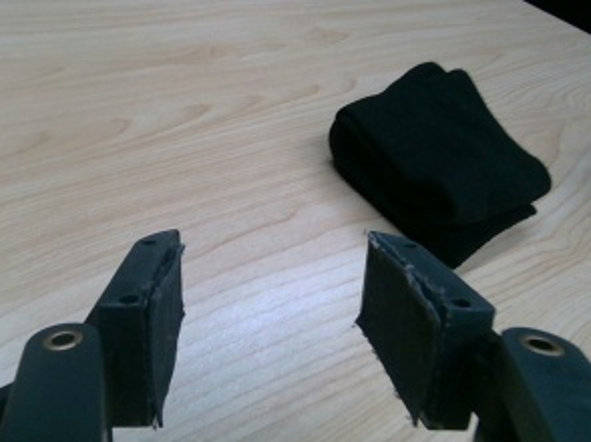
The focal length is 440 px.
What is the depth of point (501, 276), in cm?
20.5
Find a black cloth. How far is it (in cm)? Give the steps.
Position in the image: (431, 159)
Opposite edges: (379, 95), (495, 233)
Span in the image = √((495 - 379)² + (233 - 95)²) = 180 px
Real span ≈ 8.9 cm
Depth = focal length × real span / span in the image = 440 × 8.9 / 180 = 21.8 cm
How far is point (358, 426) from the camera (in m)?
0.148
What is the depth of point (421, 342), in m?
0.077
